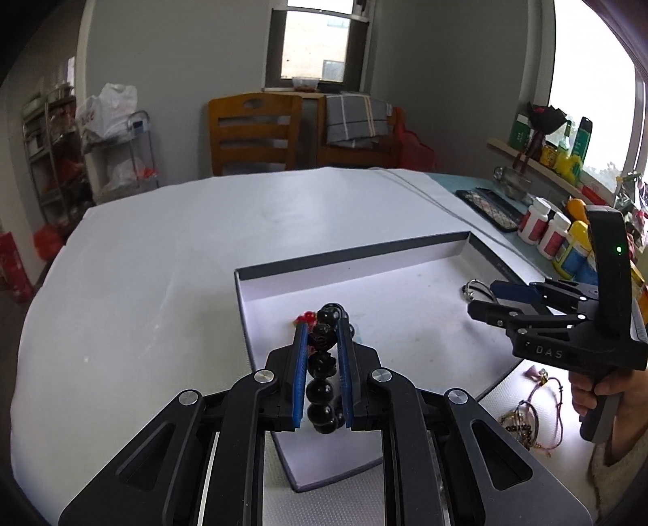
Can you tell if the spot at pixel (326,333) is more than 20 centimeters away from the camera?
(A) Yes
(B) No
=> B
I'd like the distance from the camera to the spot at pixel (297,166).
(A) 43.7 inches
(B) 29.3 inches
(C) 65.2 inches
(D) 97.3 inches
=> A
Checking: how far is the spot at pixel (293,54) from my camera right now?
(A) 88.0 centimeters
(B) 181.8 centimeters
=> A
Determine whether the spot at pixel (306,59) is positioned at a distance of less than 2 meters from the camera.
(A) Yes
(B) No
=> A
